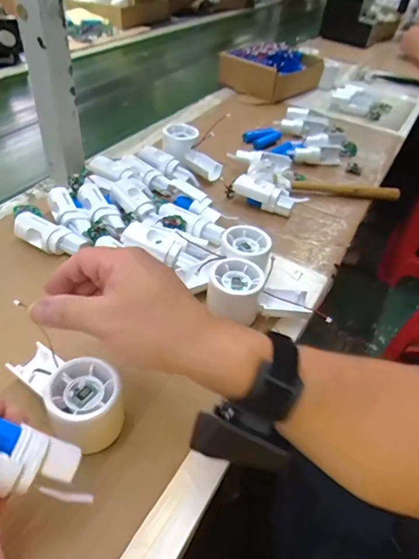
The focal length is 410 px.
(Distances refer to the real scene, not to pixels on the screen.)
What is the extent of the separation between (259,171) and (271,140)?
7.61 inches

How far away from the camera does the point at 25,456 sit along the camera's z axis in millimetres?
250

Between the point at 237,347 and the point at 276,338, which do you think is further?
the point at 276,338

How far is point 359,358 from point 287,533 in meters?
0.273

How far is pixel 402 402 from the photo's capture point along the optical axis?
0.933 feet

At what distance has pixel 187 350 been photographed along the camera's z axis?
0.890ft

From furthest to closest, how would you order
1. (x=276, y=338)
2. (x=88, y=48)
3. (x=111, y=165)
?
(x=88, y=48), (x=111, y=165), (x=276, y=338)

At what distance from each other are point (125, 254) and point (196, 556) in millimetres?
861

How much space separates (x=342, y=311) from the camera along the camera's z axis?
1769 mm

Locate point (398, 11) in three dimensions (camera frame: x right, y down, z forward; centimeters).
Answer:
(66.7, -94.2, 145.9)

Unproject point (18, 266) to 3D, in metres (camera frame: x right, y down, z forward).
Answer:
(-0.226, -0.016, 0.490)

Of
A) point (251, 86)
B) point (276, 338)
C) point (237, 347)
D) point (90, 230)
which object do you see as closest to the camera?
point (237, 347)

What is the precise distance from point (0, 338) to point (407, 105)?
42.83 inches

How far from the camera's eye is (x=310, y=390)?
28.4 cm

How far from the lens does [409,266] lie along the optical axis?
160.2 centimetres

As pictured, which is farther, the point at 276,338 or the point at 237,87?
the point at 237,87

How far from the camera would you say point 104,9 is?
4.267 feet

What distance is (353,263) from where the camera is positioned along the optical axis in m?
1.699

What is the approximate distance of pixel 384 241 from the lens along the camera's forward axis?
64.80 inches

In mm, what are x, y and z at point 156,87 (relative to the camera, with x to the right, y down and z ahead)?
(-216, -778, 1675)

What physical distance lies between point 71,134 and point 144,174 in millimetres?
116

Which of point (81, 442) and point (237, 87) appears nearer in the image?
point (81, 442)

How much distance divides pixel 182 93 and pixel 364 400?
1.827 meters
